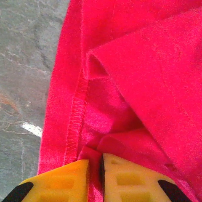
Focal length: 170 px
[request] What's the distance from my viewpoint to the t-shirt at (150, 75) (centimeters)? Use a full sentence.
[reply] From where the picture was taken, the t-shirt at (150, 75) is about 6.3 cm away.
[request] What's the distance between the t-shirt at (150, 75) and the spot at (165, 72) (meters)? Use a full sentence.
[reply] As the crow flies, the t-shirt at (150, 75) to the spot at (165, 72) is 0.006 m.
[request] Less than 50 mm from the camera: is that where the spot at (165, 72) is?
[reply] No
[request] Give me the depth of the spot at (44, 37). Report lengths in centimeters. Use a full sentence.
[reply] The distance from the camera to the spot at (44, 37) is 7.7 cm.
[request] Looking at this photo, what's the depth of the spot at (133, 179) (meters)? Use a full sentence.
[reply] The spot at (133, 179) appears at a camera distance of 0.071 m.
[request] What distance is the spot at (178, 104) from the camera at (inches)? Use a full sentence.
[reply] The depth of the spot at (178, 104) is 2.7 in.
